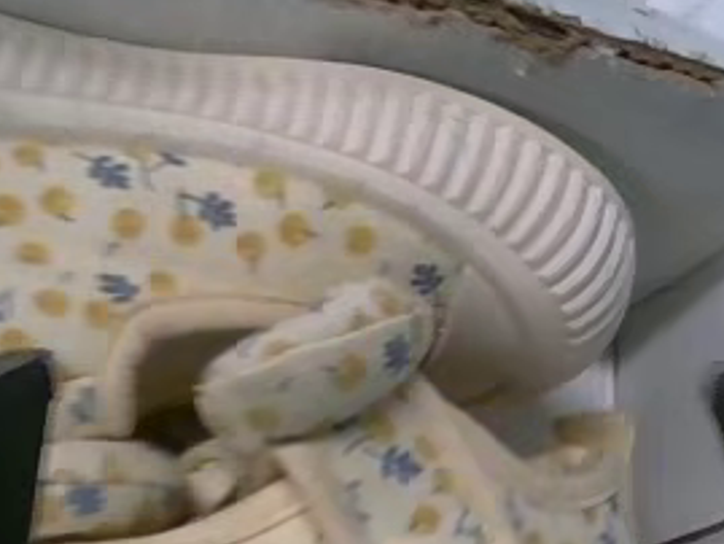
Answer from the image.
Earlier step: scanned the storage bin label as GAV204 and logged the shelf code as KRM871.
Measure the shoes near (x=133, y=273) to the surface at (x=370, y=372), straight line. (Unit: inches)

about 1.5 inches

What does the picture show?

A close-up of cream fabric footwear with a yellow and blue pattern and a thick ribbed sole, lying against a grey surface.

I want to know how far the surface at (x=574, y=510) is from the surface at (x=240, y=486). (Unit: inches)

about 2.3 inches

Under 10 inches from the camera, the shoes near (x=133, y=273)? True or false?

true

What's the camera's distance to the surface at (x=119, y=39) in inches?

about 6.7 inches

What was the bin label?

GAV204

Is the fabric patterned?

Yes, it is.

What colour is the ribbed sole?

Off-white

